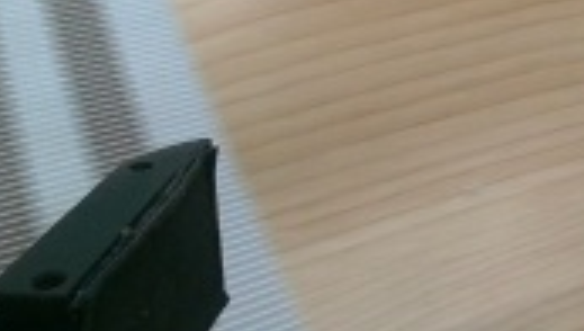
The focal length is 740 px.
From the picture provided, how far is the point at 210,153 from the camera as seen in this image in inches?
3.81

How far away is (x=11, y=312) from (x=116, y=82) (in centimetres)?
10.2

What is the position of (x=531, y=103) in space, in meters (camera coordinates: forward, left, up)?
(0.173, -0.059, 0.015)

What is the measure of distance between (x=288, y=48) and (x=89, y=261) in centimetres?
11.2

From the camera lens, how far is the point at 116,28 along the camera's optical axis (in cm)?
17.5

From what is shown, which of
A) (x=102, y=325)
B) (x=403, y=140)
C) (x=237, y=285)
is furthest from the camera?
(x=403, y=140)

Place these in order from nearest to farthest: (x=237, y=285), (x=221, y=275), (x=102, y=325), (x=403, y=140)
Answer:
(x=102, y=325) < (x=221, y=275) < (x=237, y=285) < (x=403, y=140)

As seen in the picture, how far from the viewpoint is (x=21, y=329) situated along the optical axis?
0.07m

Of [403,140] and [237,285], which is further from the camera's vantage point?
[403,140]

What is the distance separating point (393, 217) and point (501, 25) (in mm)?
70

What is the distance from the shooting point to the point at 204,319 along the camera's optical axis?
0.10 meters

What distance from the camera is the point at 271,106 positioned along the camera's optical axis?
0.546ft

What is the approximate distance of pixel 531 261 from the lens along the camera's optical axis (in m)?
0.15

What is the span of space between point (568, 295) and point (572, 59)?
0.230 ft

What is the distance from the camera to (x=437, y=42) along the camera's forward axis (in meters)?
0.18

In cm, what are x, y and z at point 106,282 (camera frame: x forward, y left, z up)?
(7.2, 1.6, -1.1)

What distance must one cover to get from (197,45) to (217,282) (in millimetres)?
87

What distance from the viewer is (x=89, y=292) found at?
69 mm

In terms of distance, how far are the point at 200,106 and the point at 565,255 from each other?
85 millimetres

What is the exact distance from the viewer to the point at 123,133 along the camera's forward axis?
6.24 inches

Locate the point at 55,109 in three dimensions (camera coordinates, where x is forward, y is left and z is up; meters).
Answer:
(0.161, 0.047, 0.012)

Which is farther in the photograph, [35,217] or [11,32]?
[11,32]
